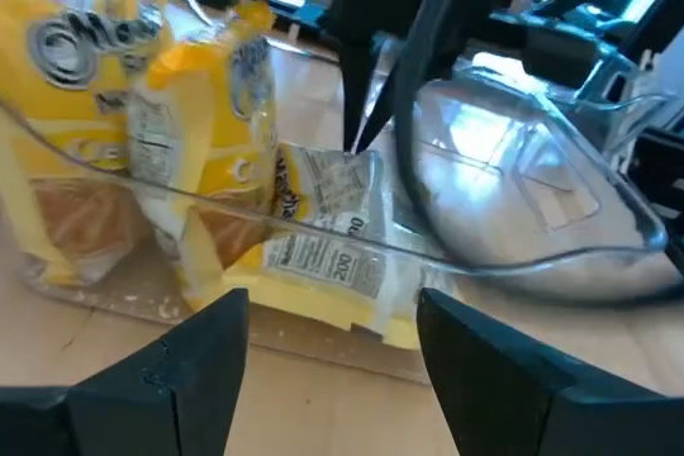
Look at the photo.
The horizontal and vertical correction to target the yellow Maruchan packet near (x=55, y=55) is 95 mm left and 65 mm up.
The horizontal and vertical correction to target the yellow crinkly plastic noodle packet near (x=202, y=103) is 42 mm left and 49 mm up.
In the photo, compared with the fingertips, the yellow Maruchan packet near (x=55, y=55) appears higher.
